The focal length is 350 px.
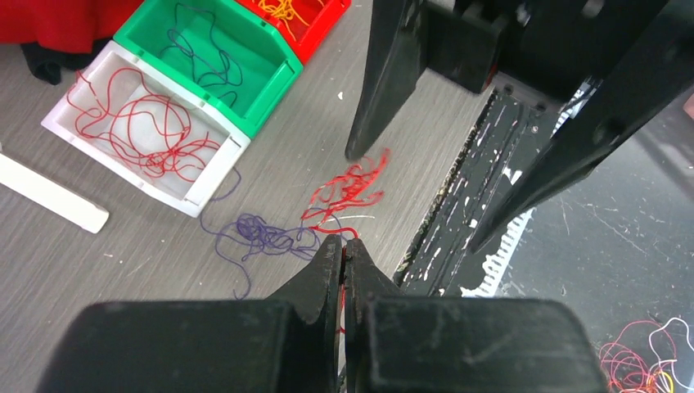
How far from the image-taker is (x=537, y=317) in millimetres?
33

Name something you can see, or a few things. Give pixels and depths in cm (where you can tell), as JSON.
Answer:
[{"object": "red bin", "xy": [327, 16], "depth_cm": 47.1}, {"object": "white bin", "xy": [205, 192], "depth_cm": 43.2}, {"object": "purple strand", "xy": [205, 49]}, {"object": "green bin", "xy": [270, 90], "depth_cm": 45.0}]

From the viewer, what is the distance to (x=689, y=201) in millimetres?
559

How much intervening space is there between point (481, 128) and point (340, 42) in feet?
0.803

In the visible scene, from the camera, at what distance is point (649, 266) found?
537 millimetres

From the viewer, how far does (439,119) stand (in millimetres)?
521

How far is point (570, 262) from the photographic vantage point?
521 mm

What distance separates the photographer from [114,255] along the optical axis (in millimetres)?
444

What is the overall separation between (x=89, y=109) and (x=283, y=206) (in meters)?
0.251

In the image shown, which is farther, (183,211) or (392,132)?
(392,132)

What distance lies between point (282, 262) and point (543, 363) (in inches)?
18.00

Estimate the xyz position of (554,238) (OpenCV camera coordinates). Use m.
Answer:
(0.309, 0.059, 0.522)

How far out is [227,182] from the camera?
0.471 m

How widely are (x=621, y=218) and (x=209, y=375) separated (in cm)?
67.1

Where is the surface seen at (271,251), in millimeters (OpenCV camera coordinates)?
(-100, 70, 470)

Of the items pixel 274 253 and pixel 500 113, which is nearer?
pixel 274 253

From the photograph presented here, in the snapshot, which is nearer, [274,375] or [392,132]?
[274,375]

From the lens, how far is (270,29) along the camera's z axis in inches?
16.51
